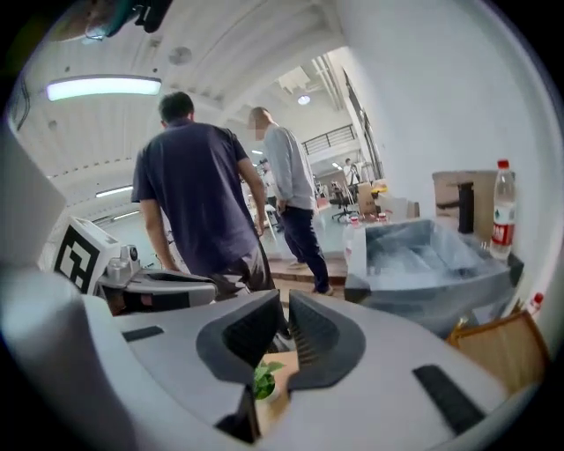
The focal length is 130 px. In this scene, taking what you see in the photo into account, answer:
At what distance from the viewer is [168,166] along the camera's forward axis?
1.327 ft

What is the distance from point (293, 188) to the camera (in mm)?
897

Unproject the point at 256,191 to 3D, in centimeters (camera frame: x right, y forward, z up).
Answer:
(-14.4, 68.9, 18.0)

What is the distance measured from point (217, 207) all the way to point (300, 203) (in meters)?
0.583

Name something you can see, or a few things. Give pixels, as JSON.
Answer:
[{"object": "green plant", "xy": [263, 379]}]

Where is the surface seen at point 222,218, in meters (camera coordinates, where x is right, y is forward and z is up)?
(-0.253, 0.520, 0.030)

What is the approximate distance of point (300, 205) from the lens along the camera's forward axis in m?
0.939

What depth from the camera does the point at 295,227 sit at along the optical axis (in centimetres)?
99.1

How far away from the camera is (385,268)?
48.7cm

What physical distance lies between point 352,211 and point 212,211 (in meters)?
3.150

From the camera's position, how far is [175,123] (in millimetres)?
423

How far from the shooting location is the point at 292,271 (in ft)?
5.369

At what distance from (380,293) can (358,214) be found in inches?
119.45

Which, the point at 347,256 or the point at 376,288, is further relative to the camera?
the point at 347,256

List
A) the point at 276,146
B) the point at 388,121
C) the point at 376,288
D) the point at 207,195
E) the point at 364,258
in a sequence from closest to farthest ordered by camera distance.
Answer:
the point at 376,288 → the point at 364,258 → the point at 207,195 → the point at 276,146 → the point at 388,121

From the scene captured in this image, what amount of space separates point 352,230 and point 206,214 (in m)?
1.179

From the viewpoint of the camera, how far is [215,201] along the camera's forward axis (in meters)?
0.497

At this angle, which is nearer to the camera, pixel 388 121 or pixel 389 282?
pixel 389 282
